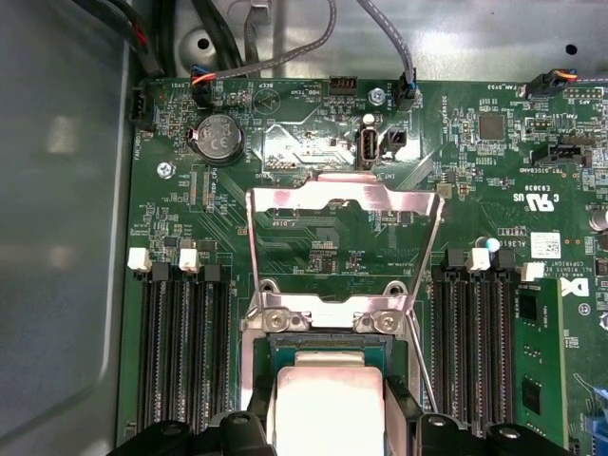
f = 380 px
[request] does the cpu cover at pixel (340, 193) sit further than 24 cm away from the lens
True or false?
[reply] false
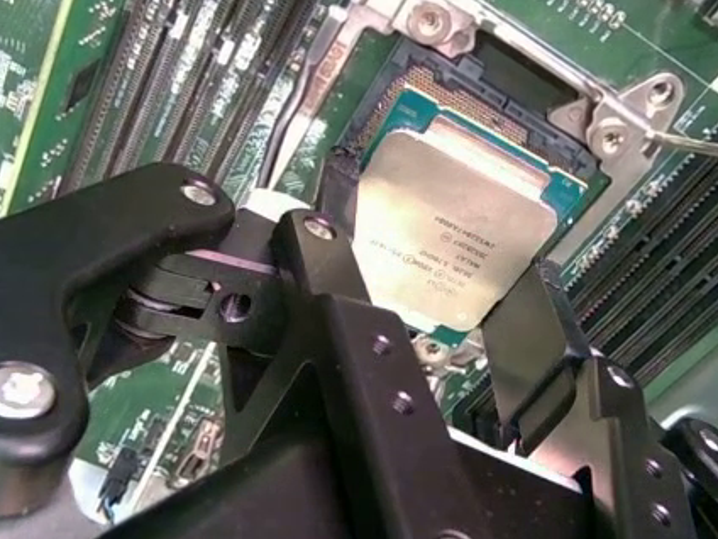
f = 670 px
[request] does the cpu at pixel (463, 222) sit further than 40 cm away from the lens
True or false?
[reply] false
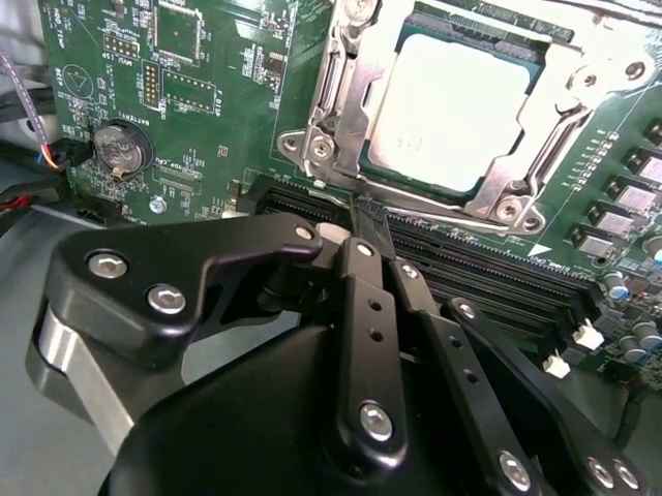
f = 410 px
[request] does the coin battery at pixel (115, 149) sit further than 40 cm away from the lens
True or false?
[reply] false
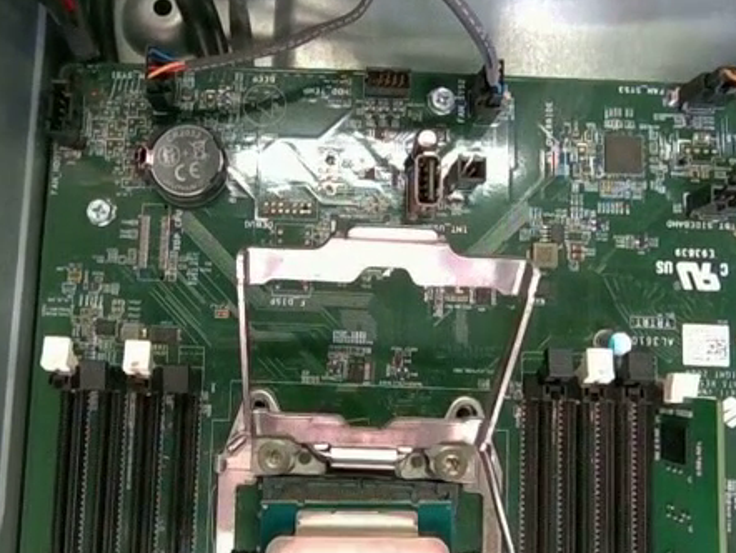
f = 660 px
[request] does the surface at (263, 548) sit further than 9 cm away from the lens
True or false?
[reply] true
